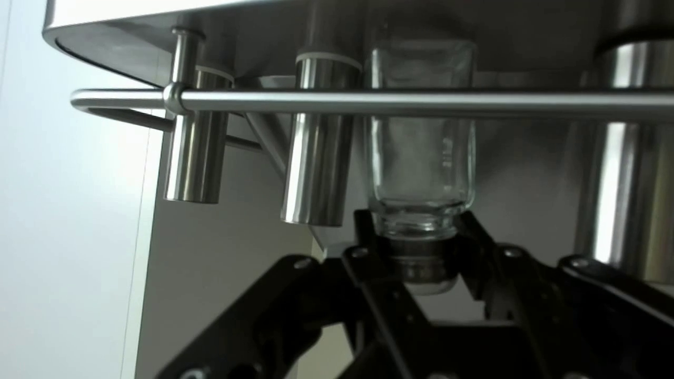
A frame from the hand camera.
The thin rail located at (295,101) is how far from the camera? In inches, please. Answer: Maybe 5.8in.
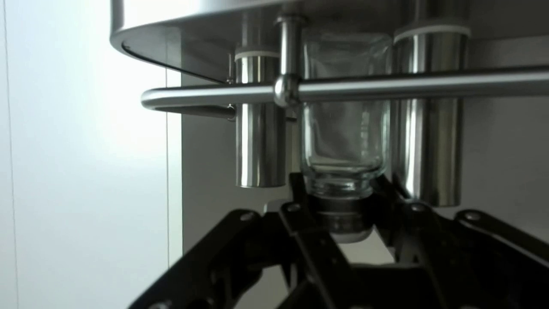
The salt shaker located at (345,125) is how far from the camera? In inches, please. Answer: Maybe 5.7in.
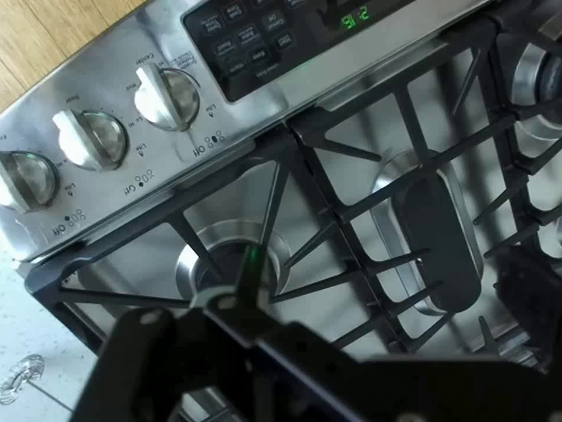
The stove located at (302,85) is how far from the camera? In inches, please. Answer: Maybe 13.7in.
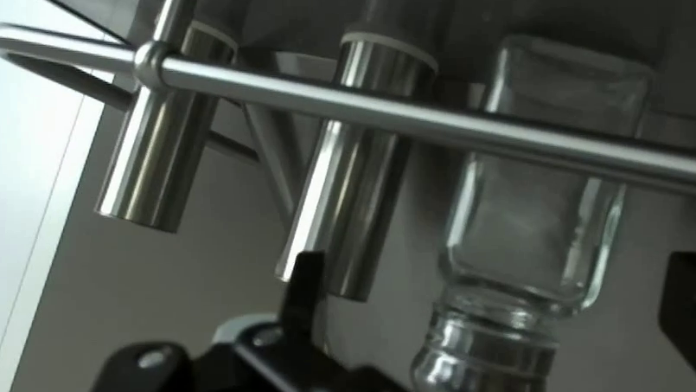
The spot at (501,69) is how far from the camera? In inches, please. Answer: Maybe 6.3in.
